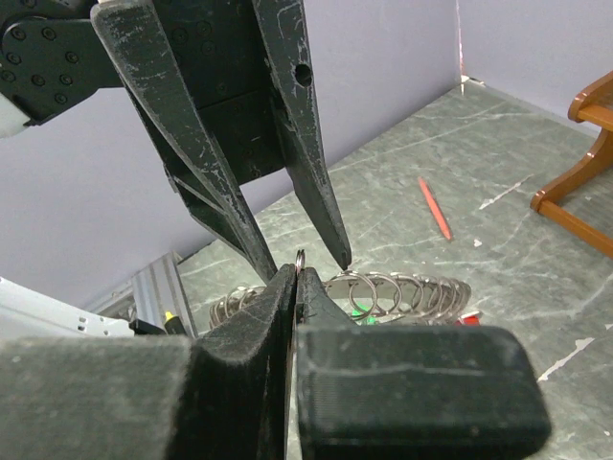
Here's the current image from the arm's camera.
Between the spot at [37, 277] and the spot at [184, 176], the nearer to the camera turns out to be the spot at [184, 176].
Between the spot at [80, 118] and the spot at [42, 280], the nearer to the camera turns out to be the spot at [80, 118].
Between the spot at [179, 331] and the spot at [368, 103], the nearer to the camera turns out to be the spot at [179, 331].
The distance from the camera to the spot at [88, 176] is 603 mm.
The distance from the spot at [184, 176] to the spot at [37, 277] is 664 mm.
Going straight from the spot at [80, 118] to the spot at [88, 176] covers 98 mm.
